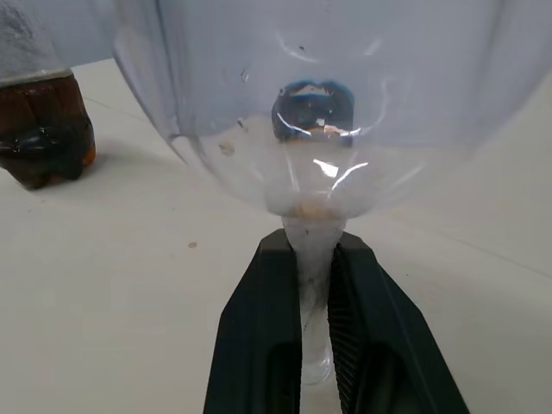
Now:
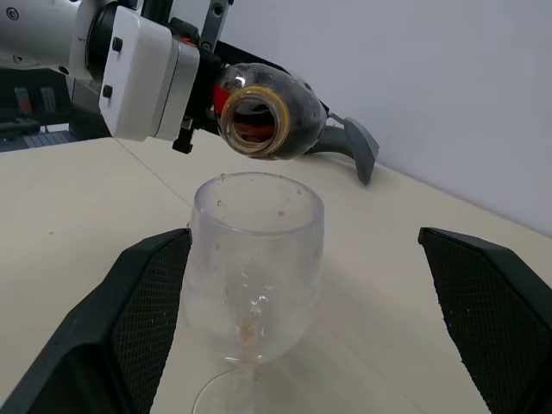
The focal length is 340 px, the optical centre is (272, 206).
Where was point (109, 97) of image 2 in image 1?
moved
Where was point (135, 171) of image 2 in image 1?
hidden
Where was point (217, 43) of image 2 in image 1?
out of view
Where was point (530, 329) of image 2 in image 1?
on the gripper
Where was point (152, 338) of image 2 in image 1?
on the gripper
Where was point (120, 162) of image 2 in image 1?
hidden
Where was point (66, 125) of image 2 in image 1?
out of view
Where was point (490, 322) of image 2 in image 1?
on the gripper
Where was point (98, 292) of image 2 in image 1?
on the gripper
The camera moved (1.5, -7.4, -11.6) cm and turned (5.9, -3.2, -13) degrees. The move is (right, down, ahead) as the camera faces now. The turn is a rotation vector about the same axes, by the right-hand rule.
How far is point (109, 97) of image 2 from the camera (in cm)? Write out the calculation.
Same point in image 1: it moved, so can't triangulate
Depth ~ 14.1 cm
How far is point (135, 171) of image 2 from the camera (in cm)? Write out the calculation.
Same point in image 1: hidden, so can't triangulate
Depth ~ 52.4 cm
